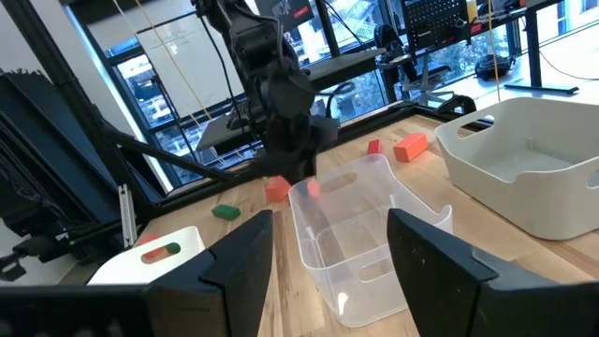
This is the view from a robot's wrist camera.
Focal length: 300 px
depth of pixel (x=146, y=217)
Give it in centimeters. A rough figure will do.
74 centimeters
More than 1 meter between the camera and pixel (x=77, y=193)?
Yes
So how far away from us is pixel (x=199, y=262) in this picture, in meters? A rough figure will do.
0.07 meters
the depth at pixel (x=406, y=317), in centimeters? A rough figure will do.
27 centimeters
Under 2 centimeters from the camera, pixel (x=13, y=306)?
No
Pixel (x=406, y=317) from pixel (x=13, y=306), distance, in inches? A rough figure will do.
12 inches
